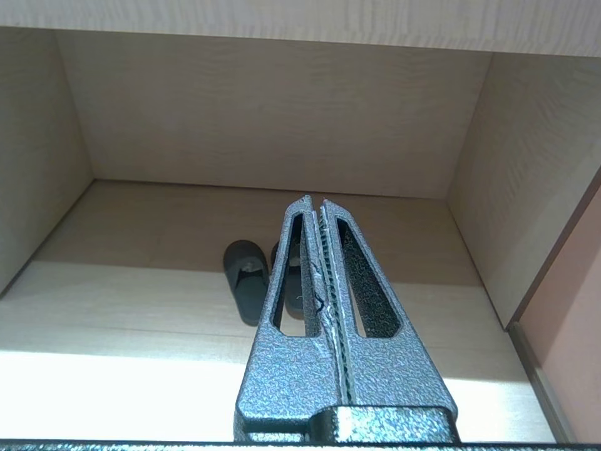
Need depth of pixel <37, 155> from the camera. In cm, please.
100.7 cm or so.
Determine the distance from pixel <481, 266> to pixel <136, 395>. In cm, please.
They're about 86.5 cm apart.
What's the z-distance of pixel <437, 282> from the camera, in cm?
Maybe 104.3 cm.
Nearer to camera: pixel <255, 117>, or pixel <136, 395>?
That would be pixel <136, 395>.
